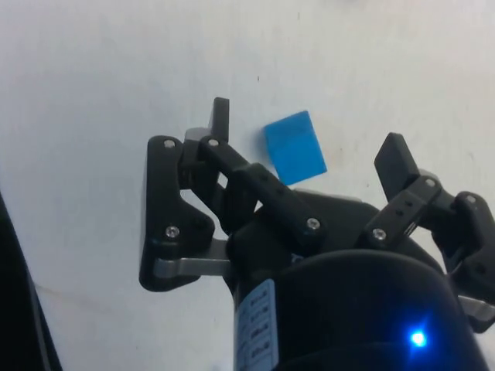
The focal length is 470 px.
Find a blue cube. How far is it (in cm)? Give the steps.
Pixel: (294, 148)
Endpoints: (282, 118), (303, 180)
Size in the image = sqrt((303 - 282)^2 + (180 - 118)^2) = 65 px
Actual size ≈ 7.0 cm
Depth = focal length * actual size / size in the image = 470 * 7.0 / 65 = 50.6 cm
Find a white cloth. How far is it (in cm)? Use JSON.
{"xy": [117, 69], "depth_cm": 46.7}
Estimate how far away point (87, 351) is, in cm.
71.6
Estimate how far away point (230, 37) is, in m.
0.45
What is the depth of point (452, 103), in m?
0.50
